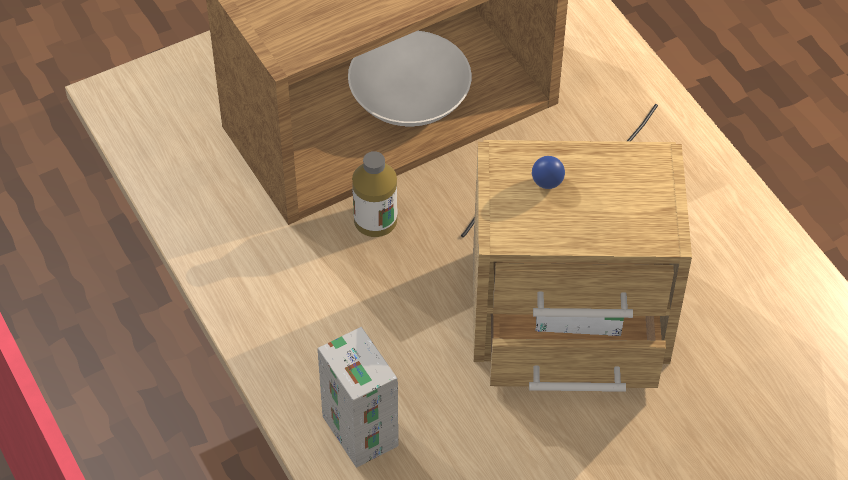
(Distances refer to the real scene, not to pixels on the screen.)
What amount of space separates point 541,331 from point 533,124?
385 mm

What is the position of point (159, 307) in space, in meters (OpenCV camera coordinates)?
(-0.483, 0.123, 3.408)

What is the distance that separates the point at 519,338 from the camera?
2.548 m

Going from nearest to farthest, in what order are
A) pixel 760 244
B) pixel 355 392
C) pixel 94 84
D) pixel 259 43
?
1. pixel 355 392
2. pixel 259 43
3. pixel 760 244
4. pixel 94 84

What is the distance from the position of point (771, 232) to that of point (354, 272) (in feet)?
1.971

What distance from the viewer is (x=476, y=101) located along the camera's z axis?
280.0cm

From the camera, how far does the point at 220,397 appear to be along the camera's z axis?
10.808 ft

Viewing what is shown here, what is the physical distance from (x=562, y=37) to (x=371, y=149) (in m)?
0.323

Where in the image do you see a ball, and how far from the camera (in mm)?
(548, 172), 2377 mm

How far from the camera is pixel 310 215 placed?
2693 millimetres

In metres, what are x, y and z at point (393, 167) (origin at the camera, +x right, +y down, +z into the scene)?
(-0.044, -0.106, 2.724)

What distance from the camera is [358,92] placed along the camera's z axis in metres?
2.768

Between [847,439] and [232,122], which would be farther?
[232,122]

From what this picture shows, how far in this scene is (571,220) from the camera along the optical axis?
93.69 inches

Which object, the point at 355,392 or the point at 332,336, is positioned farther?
the point at 332,336

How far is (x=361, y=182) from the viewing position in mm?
2594

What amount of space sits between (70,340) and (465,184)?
38.55 inches

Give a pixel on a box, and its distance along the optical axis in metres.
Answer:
(359,396), 2.314 metres

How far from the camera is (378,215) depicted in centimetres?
263.0
